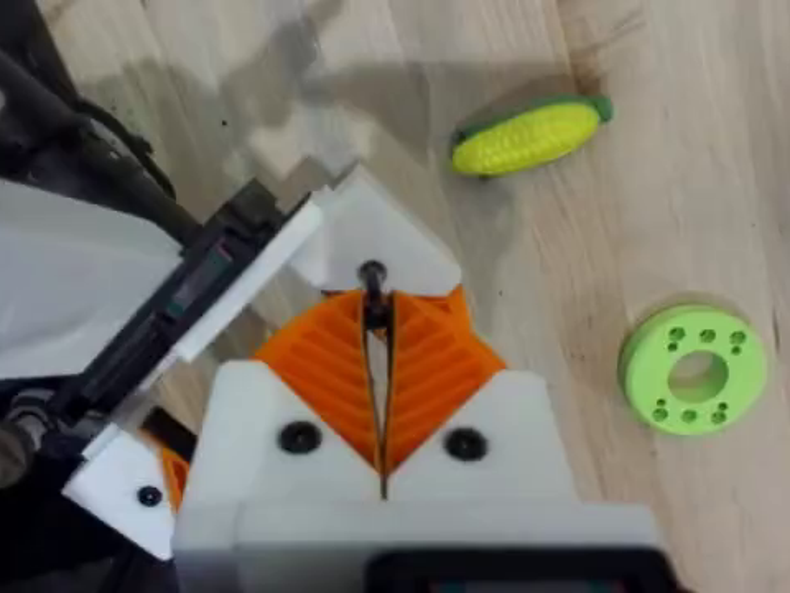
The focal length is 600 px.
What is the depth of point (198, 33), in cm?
35.9
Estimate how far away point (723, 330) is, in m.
0.382
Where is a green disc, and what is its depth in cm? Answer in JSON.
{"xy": [692, 366], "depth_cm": 40.8}
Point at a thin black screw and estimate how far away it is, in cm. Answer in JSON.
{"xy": [372, 275], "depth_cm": 20.5}
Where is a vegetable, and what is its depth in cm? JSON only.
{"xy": [529, 135], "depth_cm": 34.0}
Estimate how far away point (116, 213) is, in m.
0.187
